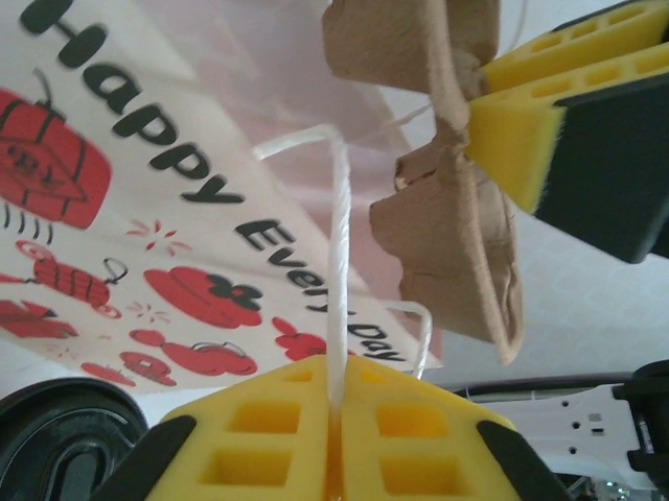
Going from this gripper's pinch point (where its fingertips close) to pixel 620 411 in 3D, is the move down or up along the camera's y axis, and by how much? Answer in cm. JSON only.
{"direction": "down", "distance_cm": 8.9}

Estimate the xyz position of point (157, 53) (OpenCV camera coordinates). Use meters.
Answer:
(-0.042, -0.047, 0.097)

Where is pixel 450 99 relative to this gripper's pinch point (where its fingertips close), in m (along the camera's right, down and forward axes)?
(0.028, -0.067, 0.006)

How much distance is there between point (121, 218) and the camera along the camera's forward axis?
0.150 m

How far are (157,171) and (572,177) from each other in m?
0.123

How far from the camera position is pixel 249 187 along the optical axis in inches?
5.10

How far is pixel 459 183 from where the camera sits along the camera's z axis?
0.131 metres

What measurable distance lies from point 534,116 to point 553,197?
2.6 cm

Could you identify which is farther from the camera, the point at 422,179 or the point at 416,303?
the point at 416,303

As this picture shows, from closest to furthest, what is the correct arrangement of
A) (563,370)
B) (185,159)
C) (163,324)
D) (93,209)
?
(185,159)
(93,209)
(163,324)
(563,370)

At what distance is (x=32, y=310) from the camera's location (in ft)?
0.746

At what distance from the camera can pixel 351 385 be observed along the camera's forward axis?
7.5cm

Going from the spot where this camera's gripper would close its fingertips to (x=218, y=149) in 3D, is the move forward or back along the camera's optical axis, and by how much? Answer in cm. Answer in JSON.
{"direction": "forward", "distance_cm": 2.3}

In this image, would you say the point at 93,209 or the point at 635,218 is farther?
the point at 93,209

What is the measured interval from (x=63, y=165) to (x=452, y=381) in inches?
30.30

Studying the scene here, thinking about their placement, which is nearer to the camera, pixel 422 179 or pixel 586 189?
pixel 586 189

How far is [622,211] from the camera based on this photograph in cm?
11.4

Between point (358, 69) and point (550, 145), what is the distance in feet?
0.198

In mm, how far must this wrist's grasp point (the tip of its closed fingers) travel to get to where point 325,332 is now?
99

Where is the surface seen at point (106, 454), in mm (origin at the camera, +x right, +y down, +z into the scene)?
(-109, 99, 194)

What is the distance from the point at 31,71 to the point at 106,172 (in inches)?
1.34

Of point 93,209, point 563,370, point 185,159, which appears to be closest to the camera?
point 185,159

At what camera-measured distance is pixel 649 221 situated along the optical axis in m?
0.113

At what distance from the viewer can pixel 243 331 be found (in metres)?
0.210

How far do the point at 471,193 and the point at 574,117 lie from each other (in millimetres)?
36

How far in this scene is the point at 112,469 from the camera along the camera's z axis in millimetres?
195

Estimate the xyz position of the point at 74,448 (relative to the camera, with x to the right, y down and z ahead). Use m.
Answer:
(-0.117, 0.091, 0.184)
